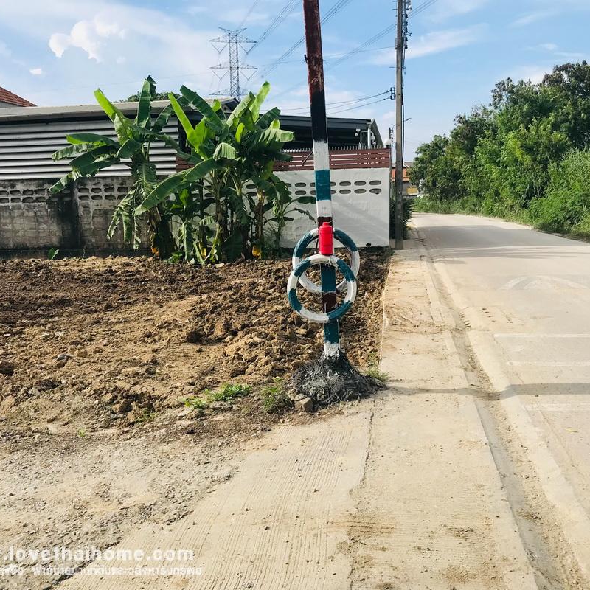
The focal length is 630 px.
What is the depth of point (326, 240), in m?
4.883
